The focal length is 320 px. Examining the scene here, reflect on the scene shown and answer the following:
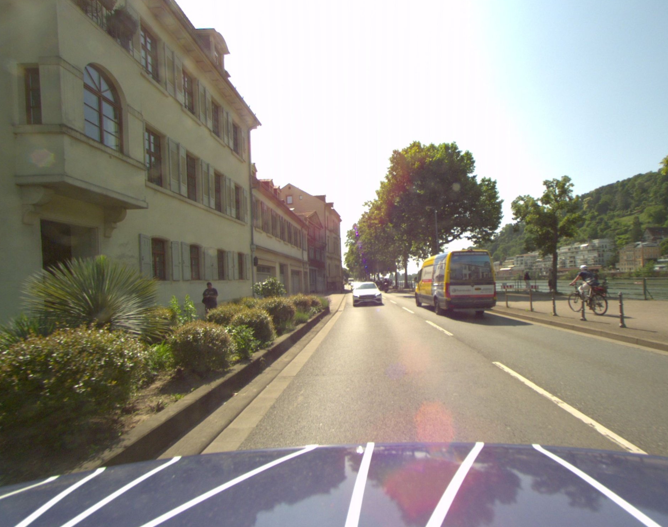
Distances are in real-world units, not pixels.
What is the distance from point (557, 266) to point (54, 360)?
24.2 meters

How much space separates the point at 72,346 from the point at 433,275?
12.4 meters

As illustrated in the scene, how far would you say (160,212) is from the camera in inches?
477

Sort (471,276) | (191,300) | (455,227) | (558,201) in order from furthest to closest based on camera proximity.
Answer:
(455,227)
(558,201)
(191,300)
(471,276)

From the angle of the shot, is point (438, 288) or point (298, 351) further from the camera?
point (438, 288)

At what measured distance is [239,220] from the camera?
747 inches

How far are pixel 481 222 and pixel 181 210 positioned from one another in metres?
24.5

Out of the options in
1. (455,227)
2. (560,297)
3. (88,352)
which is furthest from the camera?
(455,227)

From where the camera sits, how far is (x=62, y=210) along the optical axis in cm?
866

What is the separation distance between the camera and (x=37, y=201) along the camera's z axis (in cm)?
767

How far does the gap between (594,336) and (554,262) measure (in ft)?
49.8

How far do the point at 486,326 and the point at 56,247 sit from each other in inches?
499

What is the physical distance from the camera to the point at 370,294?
63.6 ft

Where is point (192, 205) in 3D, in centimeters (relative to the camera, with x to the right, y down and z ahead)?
(-559, -232, 1402)

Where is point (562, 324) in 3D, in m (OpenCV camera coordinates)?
(7.08, 1.88, 9.09)

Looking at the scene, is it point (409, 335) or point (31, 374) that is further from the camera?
point (409, 335)

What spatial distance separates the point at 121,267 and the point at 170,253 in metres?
2.26

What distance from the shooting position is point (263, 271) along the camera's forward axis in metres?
22.8

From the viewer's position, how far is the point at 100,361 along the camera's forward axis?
3.14 metres

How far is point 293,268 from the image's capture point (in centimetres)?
3002

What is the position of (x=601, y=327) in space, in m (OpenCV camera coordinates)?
(7.51, 1.78, 8.10)

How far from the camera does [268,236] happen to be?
2310 cm
